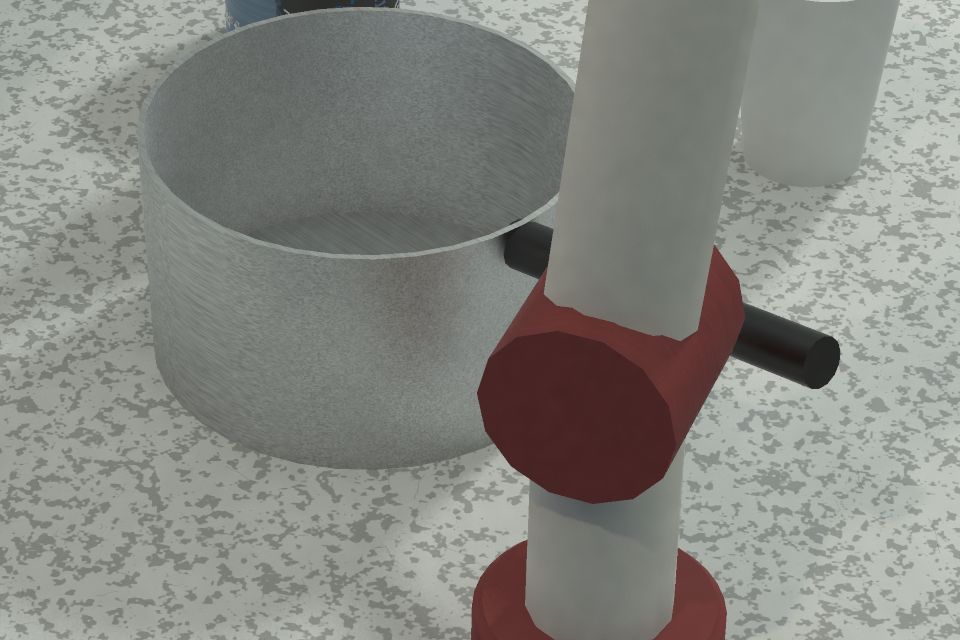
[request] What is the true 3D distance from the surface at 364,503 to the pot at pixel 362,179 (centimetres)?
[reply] The distance of the surface at 364,503 from the pot at pixel 362,179 is about 22 centimeters.
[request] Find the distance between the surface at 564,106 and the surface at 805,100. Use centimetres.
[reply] The distance from the surface at 564,106 to the surface at 805,100 is 15 centimeters.
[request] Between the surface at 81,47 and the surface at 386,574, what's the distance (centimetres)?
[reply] The distance separating the surface at 81,47 and the surface at 386,574 is roughly 44 centimeters.
